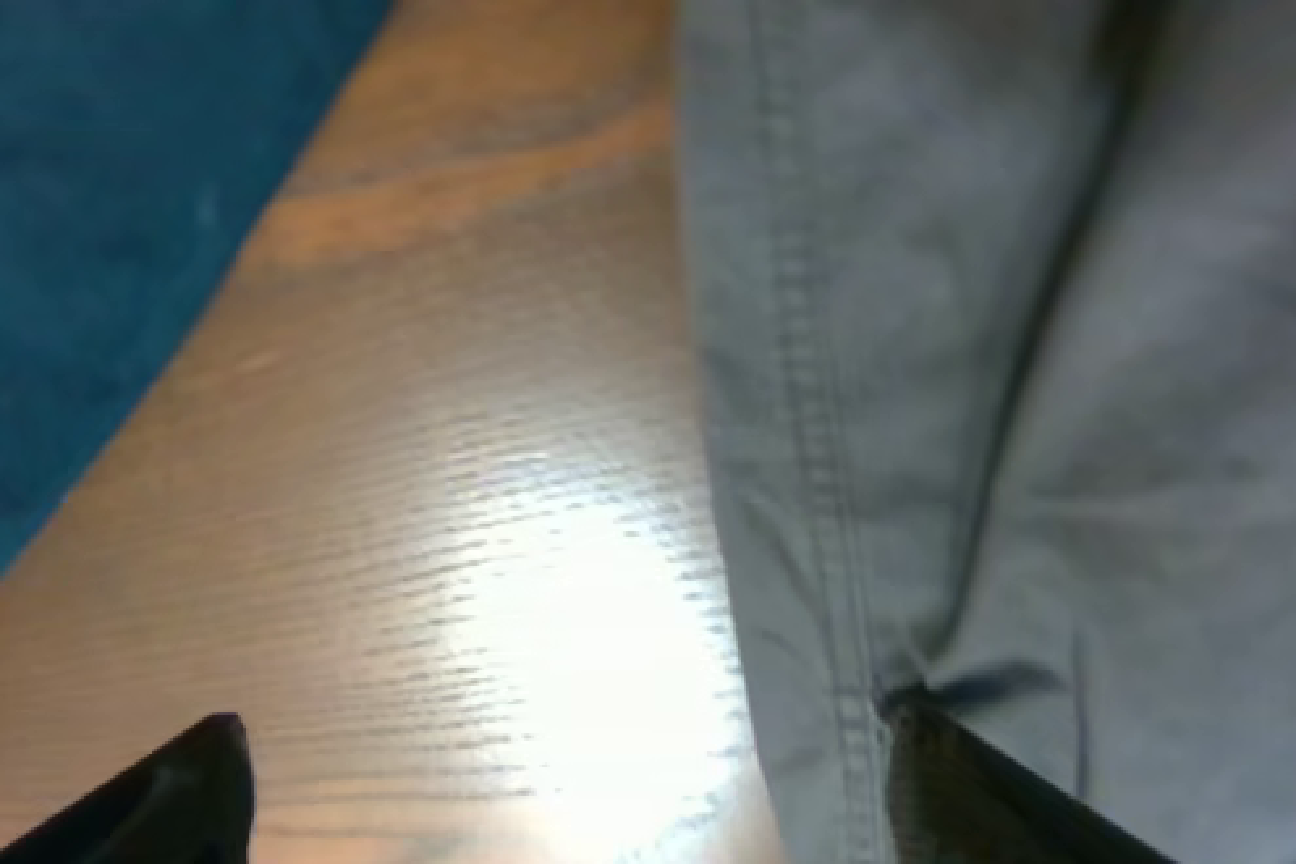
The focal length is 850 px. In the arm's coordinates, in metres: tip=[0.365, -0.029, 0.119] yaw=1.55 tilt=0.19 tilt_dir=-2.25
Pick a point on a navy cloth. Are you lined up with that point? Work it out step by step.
Navy cloth: at (14, 155)
Where the gripper would land: (640, 448)
Offset right in the image ≈ -0.164 m
Offset up in the image ≈ 0.071 m
Image right, in the arm's axes = (cos(yaw), sin(yaw)) = (cos(1.55), sin(1.55)) = (0.021, 1.000)
Image up, in the arm's axes = (-sin(yaw), cos(yaw)) = (-1.000, 0.021)
Move = offset right × image right + offset up × image up = -0.164 × (0.021, 1.000) + 0.071 × (-1.000, 0.021) = (-0.074, -0.163) m
Goal = tip + move = (0.365, -0.029) + (-0.074, -0.163) = (0.291, -0.192) m
Length of the move = √((-0.074)² + (-0.163)²) = 0.179 m
Lined up (within 0.02 m)? 0.179 ≥ 0.02, so no
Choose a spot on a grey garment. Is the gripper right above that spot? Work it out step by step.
Grey garment: at (1056, 318)
Where the gripper would land: (640, 448)
Offset right in the image ≈ 0.091 m
Offset up in the image ≈ 0.038 m
Image right, in the arm's axes = (cos(yaw), sin(yaw)) = (cos(1.55), sin(1.55)) = (0.021, 1.000)
Image up, in the arm's axes = (-sin(yaw), cos(yaw)) = (-1.000, 0.021)
Move = offset right × image right + offset up × image up = 0.091 × (0.021, 1.000) + 0.038 × (-1.000, 0.021) = (-0.036, 0.092) m
Goal = tip + move = (0.365, -0.029) + (-0.036, 0.092) = (0.329, 0.063) m
Length of the move = √((-0.036)² + 0.092²) = 0.099 m
Lined up (within 0.02 m)? 0.099 ≥ 0.02, so no
